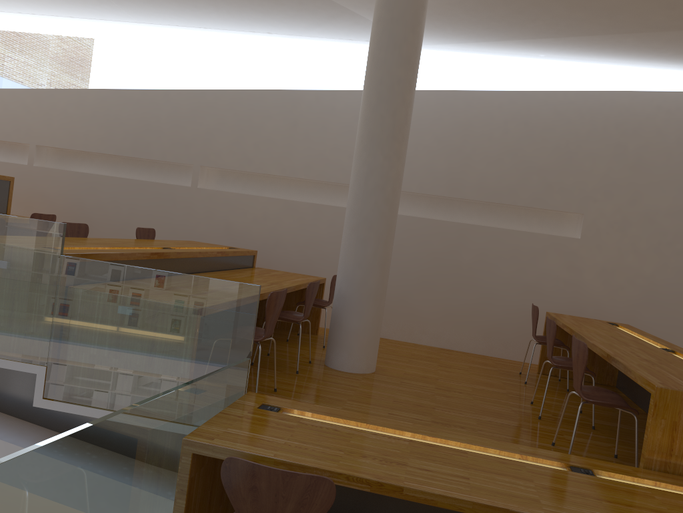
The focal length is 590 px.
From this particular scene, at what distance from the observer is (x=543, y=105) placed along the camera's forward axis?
6.24 metres

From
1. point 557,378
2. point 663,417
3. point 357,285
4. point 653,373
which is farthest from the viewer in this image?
point 557,378

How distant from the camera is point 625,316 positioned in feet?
20.1

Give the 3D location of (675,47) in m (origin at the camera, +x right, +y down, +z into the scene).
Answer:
(3.09, -1.93, 5.46)

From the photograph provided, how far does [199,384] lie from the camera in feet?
8.24

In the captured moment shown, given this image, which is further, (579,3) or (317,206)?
(317,206)

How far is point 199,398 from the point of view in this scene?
2.52m

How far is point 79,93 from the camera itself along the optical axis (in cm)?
723

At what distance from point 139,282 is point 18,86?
5.86 meters

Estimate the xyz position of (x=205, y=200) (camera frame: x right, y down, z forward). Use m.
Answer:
(-1.60, -0.65, 6.95)

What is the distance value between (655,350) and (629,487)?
6.04 ft

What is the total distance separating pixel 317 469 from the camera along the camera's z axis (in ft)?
7.15

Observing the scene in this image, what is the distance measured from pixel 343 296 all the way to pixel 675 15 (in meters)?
3.51

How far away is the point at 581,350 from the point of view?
3.23 m

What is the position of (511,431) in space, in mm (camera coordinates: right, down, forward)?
(1081, 1110, 3752)

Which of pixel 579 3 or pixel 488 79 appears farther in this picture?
pixel 488 79

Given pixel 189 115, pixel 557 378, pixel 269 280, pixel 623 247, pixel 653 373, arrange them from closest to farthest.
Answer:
pixel 653 373 < pixel 269 280 < pixel 557 378 < pixel 623 247 < pixel 189 115

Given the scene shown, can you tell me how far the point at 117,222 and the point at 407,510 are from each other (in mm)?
5518

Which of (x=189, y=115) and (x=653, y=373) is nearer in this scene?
(x=653, y=373)

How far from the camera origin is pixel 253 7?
243 inches

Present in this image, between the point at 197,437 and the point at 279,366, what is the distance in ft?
7.56

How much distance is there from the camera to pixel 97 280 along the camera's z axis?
3103 millimetres

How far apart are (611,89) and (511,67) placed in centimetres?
106
